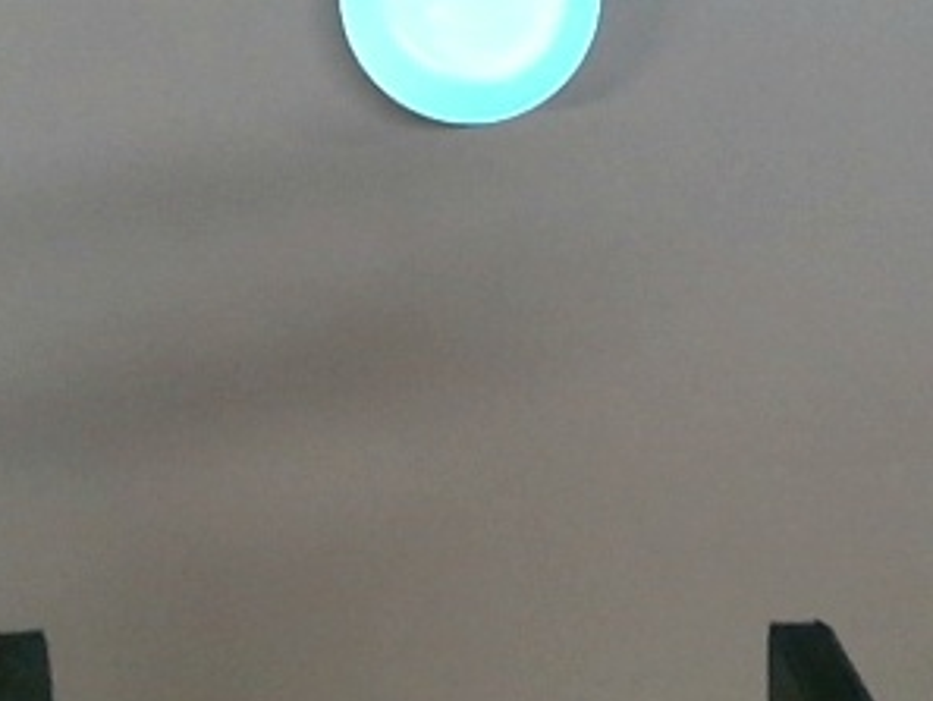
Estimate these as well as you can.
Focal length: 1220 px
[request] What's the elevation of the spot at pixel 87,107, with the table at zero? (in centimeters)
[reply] 0.0 centimetres
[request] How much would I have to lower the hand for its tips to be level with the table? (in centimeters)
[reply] 45.8 centimetres
